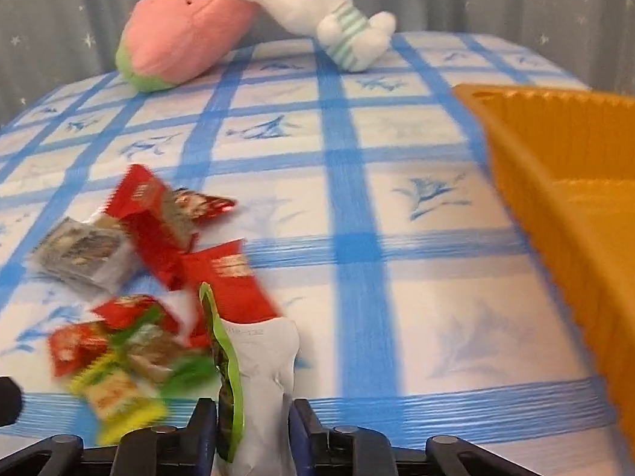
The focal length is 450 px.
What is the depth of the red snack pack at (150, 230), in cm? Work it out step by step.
Actual size ≈ 3.2 cm
Edges: (134, 243), (179, 207)
Apparent size = √((179 - 134)² + (243 - 207)²) = 58 px
Depth = focal length · actual size / apparent size = 450 · 3.2 / 58 = 24.8 cm
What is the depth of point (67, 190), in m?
0.37
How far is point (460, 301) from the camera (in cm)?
21.0
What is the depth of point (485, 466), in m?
0.07
